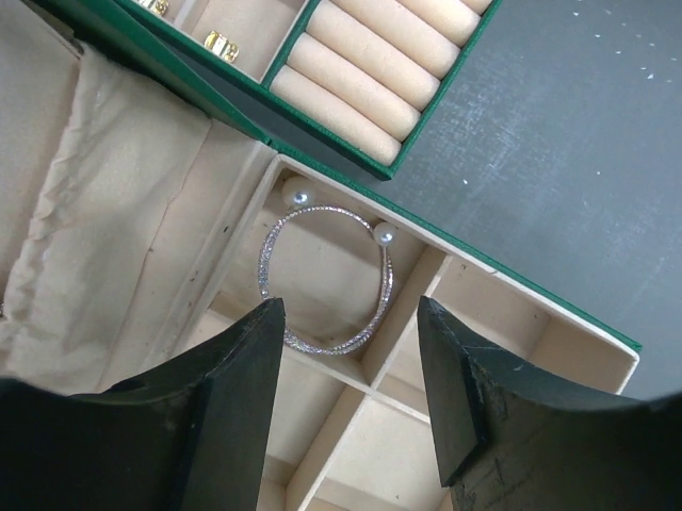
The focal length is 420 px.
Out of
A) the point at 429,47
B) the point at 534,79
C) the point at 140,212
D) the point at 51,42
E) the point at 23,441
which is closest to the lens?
the point at 23,441

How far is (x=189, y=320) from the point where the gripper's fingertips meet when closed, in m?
0.061

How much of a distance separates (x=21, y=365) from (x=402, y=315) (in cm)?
14.0

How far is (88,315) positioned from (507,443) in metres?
0.114

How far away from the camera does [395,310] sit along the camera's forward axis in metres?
0.203

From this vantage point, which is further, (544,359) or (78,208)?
(544,359)

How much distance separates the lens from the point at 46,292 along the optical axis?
0.102 metres

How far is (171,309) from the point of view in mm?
150

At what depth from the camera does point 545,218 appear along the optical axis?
21.9 cm

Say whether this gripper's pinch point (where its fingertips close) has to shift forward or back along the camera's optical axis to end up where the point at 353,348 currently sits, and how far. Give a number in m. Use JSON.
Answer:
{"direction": "forward", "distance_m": 0.050}

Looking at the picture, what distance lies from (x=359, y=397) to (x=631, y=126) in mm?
198

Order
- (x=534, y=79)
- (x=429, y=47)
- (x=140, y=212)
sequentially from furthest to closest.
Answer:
1. (x=534, y=79)
2. (x=429, y=47)
3. (x=140, y=212)

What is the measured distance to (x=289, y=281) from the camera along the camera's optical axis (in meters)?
0.203

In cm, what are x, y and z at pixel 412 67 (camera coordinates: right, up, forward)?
(2.9, 8.3, 18.2)

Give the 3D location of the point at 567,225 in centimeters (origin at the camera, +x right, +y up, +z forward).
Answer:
(11.8, 1.7, 22.1)

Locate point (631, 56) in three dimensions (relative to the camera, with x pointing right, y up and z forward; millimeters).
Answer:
(146, 102, 211)

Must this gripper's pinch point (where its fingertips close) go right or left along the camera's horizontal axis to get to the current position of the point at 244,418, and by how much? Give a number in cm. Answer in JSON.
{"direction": "left", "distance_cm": 2.5}

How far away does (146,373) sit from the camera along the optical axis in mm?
84

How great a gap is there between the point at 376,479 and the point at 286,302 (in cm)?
11.1

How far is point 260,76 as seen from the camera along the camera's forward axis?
18.9 cm

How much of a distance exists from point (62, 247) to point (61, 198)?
0.013 meters

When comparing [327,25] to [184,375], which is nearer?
[184,375]

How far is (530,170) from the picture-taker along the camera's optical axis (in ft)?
0.703

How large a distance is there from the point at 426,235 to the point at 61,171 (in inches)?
4.30

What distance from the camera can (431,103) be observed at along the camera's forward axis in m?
0.183

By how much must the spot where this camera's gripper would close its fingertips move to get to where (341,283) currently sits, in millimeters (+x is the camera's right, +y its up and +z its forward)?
(-3, 5, 57)
